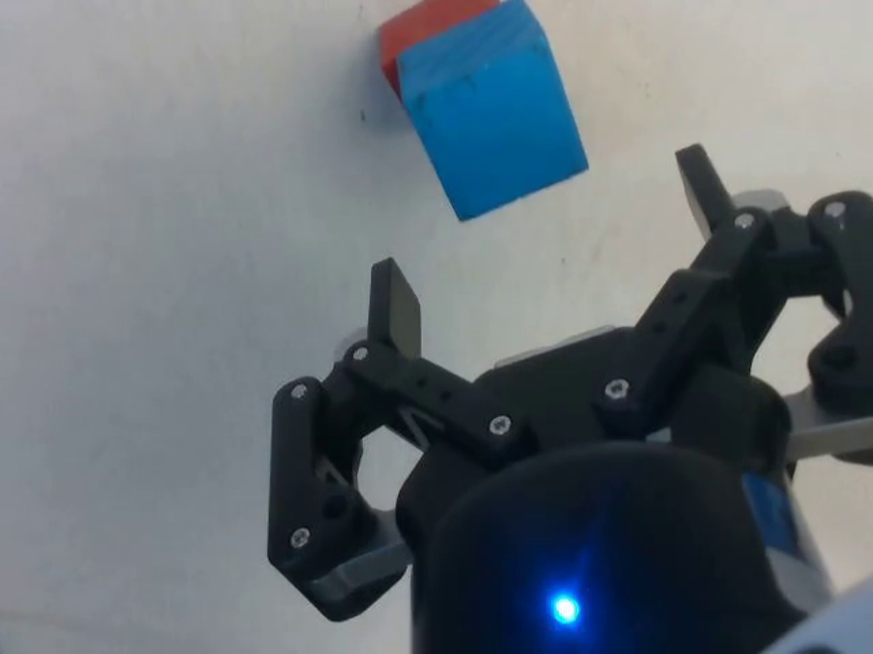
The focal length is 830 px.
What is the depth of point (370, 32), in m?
0.350
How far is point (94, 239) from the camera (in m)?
0.401
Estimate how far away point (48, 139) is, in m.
0.371
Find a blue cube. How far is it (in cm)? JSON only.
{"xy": [483, 96], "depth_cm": 25.9}
